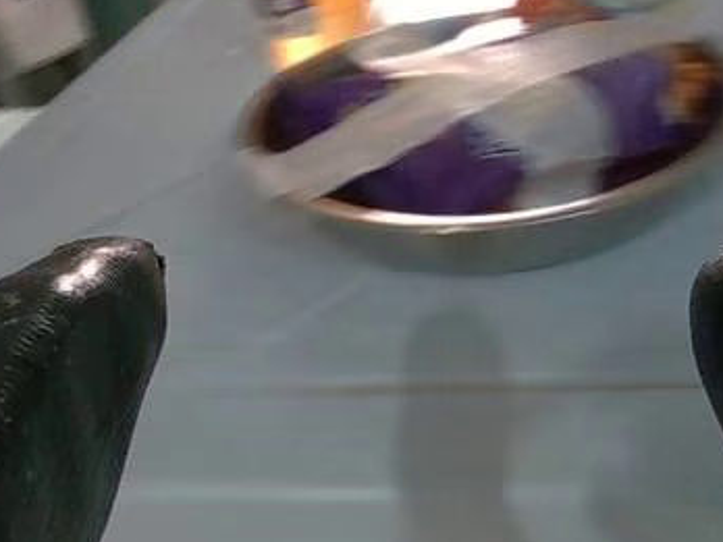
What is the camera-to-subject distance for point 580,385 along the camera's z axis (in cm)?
20.5

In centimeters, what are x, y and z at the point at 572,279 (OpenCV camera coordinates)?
(5.8, 0.2, 23.5)

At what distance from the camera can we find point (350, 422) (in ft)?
0.693

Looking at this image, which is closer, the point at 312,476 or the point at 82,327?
the point at 82,327

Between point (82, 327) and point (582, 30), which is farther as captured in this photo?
point (582, 30)

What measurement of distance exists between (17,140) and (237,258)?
0.192m

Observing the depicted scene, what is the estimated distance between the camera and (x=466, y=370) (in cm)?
21.7

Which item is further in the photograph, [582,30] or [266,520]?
[582,30]

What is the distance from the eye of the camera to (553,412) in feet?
0.658

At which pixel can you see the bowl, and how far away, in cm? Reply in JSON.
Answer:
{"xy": [485, 241], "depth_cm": 23.0}

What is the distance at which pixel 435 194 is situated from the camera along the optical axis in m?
0.252

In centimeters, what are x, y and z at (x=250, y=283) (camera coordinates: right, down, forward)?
(-3.5, 0.4, 26.4)

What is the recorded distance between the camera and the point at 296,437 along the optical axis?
21.1cm

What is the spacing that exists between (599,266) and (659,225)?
0.025 m

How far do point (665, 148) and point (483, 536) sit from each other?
0.475 ft

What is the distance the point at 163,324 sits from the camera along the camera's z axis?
105 mm

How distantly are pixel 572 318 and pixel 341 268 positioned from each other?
0.073 meters

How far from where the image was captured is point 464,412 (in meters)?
0.206
